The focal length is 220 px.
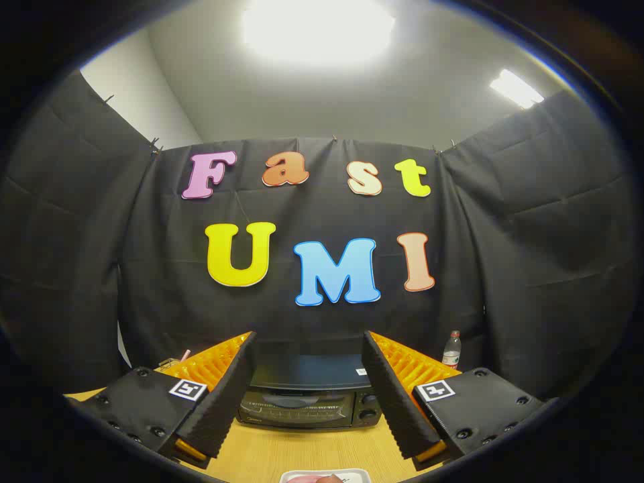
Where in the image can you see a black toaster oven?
(311, 396)

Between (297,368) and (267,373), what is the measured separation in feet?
0.25

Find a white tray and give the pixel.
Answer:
(324, 476)

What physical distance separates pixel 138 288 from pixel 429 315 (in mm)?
1347

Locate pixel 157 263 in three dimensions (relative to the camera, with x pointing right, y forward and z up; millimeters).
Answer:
(-740, 784, -107)

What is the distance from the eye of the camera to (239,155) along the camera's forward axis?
109.5 centimetres

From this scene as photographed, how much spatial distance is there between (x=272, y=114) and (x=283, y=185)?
4.484 ft

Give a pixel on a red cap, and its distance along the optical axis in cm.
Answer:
(455, 334), 56.3 cm

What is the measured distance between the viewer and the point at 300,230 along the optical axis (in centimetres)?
95.5

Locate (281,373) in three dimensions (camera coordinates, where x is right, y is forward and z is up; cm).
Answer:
(-9.1, 41.2, -34.7)

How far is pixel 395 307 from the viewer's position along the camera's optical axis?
870 mm

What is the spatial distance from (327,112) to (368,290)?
5.939 ft

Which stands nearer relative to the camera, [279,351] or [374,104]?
[279,351]

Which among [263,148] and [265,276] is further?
[263,148]

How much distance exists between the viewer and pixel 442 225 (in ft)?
3.51

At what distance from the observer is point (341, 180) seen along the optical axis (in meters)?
1.10

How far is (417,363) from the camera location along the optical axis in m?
0.09

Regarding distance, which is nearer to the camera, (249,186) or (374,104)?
(249,186)

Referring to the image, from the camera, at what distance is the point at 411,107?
1508 millimetres

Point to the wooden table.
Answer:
[296,450]

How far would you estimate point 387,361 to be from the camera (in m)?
0.10
